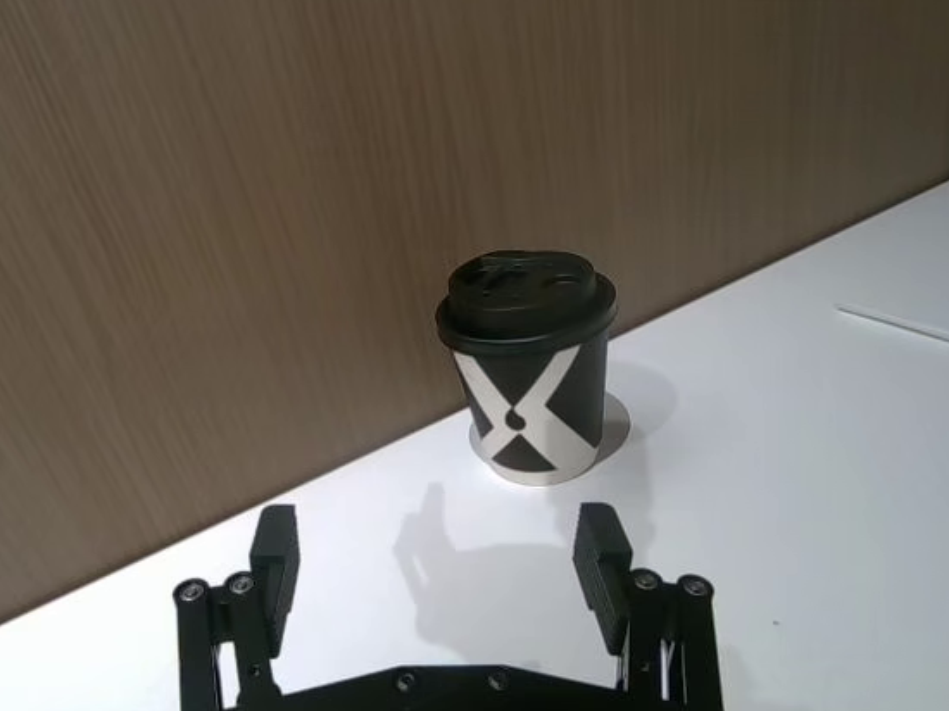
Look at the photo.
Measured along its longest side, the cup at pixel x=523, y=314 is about twelve centimetres.
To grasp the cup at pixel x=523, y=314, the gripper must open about seven centimetres.
